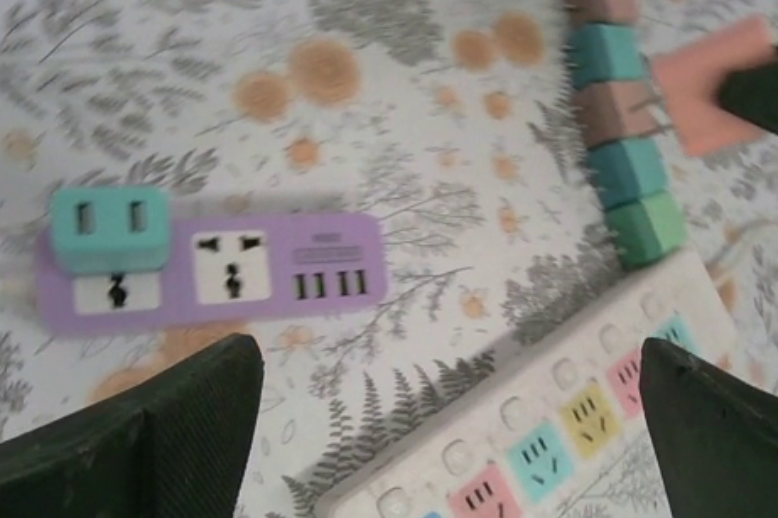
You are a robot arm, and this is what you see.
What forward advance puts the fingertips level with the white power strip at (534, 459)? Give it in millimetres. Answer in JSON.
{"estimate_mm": 73}
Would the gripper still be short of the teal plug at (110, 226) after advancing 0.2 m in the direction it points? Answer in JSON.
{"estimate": false}
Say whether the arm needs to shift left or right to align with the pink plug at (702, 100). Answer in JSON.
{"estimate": "right"}
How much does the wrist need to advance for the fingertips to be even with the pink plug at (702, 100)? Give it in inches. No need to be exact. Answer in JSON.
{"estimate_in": 5}
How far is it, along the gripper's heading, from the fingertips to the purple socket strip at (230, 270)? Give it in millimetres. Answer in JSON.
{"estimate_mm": 115}
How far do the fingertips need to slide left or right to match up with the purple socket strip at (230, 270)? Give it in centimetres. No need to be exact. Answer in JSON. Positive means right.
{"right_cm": -10}
